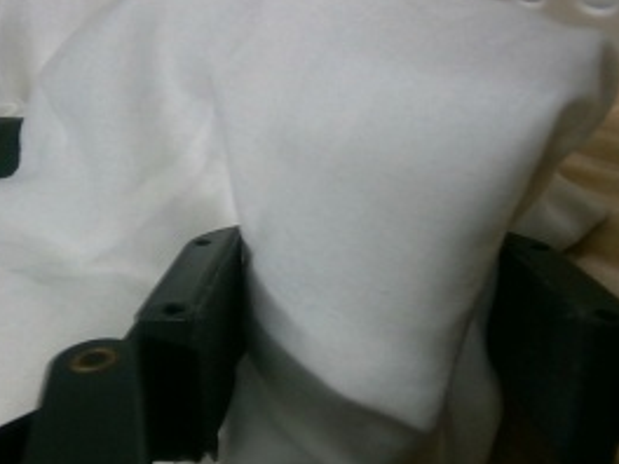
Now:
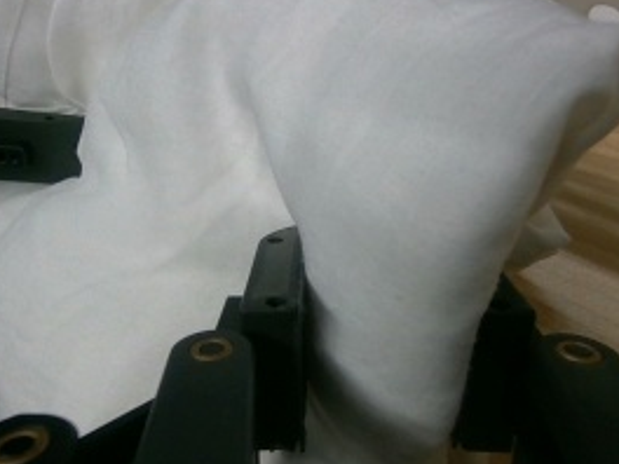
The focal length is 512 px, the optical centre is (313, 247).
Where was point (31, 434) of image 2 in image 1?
on the gripper
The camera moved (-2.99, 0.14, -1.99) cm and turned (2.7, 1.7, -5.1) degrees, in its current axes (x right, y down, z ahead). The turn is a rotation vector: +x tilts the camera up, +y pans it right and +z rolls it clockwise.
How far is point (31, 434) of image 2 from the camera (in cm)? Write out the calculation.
Same point in image 1: it moves with the camera, so can't triangulate
Depth: about 6.0 cm
